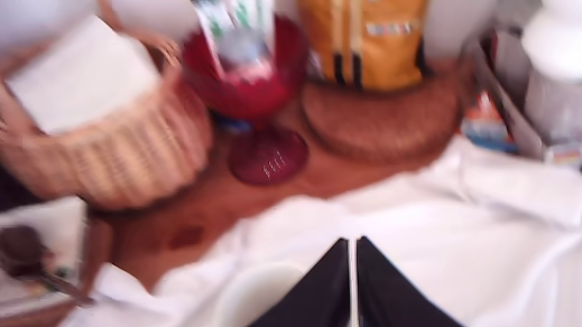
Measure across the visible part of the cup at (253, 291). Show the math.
Real size ≈ 7.2 cm
Edge pixels: (215, 322), (289, 263)
Size in the image = √((289 − 215)² + (322 − 263)²) = 95 px
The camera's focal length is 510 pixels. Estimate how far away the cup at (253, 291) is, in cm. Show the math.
Depth = focal length × real size ÷ size in the image = 510 × 7.2 ÷ 95 = 38.7 cm
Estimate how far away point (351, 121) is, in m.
0.578
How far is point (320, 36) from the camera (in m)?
0.563
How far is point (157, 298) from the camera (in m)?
0.425
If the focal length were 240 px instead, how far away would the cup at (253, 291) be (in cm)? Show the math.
Depth = focal length × real size ÷ size in the image = 240 × 7.2 ÷ 95 = 18.2 cm
